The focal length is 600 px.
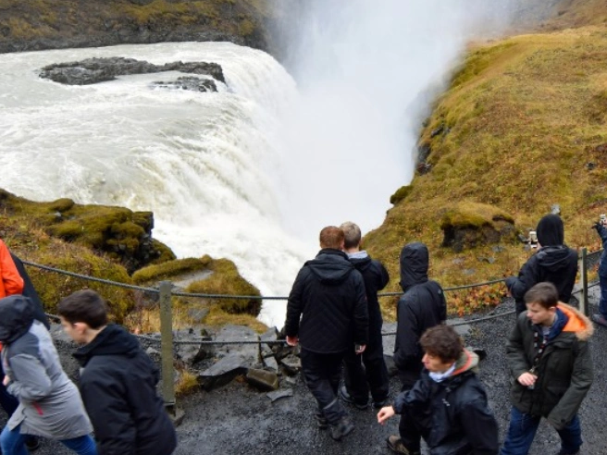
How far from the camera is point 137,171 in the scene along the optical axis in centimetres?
2266

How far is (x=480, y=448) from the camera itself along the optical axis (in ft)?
13.9

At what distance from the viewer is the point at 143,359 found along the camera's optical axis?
437 cm

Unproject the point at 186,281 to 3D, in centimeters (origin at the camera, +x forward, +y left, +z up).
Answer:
(1368, 252, -120)

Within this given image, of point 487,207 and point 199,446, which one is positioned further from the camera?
point 487,207

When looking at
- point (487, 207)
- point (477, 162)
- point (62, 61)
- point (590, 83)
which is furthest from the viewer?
point (62, 61)

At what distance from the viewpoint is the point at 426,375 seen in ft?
14.9

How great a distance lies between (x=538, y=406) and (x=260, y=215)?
20320mm

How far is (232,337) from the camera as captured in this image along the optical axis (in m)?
8.64

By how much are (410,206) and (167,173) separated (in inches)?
361

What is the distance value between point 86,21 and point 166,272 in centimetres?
5815

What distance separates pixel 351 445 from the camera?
21.2ft

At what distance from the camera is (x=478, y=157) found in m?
23.5

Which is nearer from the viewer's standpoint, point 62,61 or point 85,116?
point 85,116

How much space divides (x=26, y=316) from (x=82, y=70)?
134 feet

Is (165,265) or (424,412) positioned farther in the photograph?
(165,265)

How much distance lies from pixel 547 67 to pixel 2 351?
35.0 m

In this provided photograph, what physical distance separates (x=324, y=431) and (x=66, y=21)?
6474cm

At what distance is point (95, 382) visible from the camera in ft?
13.4

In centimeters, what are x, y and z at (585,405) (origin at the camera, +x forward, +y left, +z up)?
(685, -340, -215)

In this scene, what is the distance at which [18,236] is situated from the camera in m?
11.6

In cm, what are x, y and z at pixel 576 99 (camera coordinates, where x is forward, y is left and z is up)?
(2610, -1249, 588)

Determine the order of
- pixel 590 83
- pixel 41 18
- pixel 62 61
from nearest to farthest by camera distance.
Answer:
pixel 590 83
pixel 62 61
pixel 41 18
